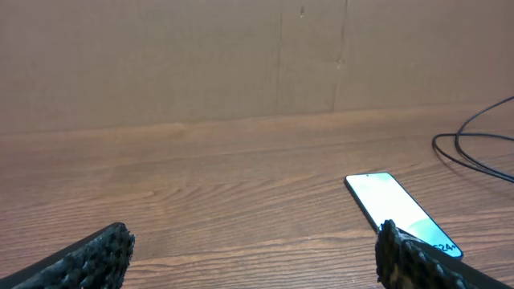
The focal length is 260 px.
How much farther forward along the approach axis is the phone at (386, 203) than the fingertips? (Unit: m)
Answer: Close to 0.211 m.
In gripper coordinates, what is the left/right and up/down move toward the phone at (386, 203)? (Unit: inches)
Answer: Go 6.9 in to the right and 6.1 in down.
